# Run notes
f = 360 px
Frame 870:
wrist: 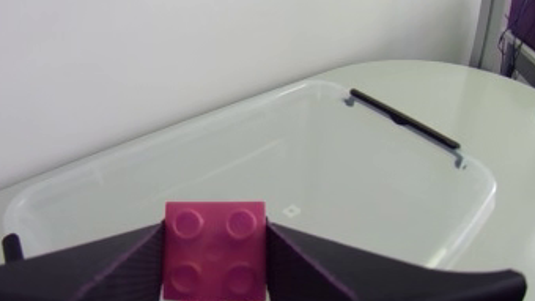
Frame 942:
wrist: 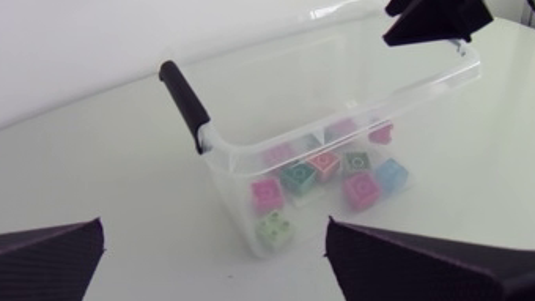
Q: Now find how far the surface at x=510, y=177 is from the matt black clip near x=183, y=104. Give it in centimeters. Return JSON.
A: {"answer_cm": 44.4}
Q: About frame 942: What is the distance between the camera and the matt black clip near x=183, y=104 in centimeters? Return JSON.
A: {"answer_cm": 26.0}
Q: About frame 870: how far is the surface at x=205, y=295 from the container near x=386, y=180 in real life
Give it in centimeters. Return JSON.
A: {"answer_cm": 23.0}
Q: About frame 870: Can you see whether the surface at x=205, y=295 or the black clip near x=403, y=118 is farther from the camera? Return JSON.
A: {"answer": "black clip near x=403, y=118"}
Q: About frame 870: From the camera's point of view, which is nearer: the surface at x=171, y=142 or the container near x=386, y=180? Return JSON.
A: {"answer": "surface at x=171, y=142"}
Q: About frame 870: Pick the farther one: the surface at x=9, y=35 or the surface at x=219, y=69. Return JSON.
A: {"answer": "surface at x=219, y=69"}
